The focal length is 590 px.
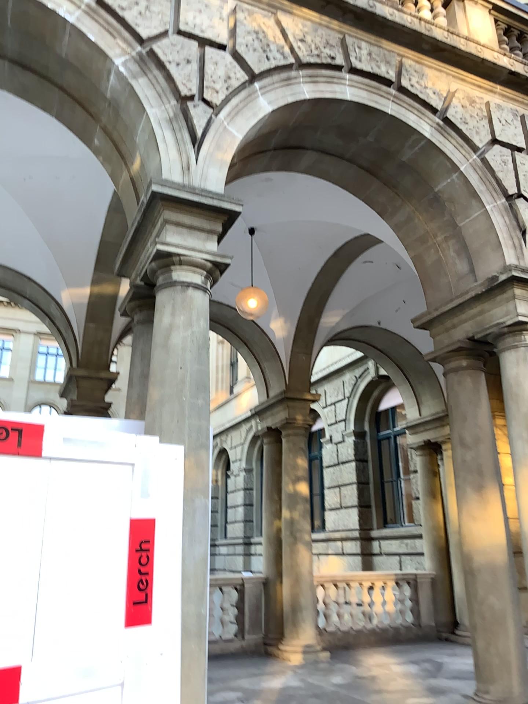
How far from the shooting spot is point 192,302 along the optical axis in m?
3.65

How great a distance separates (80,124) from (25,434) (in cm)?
301

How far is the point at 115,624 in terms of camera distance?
8.99 feet

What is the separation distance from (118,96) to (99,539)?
2.98m

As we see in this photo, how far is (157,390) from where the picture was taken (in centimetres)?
348

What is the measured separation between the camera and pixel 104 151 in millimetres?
4742

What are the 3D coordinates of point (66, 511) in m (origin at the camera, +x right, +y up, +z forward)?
(-0.91, -0.77, 2.69)

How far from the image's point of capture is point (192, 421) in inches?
132

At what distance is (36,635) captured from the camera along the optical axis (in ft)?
8.11

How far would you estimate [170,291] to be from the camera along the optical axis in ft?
12.4

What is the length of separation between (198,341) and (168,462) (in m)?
0.81

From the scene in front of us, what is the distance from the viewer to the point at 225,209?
3826 mm

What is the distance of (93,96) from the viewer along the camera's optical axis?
437 centimetres

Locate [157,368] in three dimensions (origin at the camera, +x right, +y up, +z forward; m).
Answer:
(-0.64, -0.15, 3.55)

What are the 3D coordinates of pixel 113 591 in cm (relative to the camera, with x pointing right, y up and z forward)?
(-71, -117, 277)
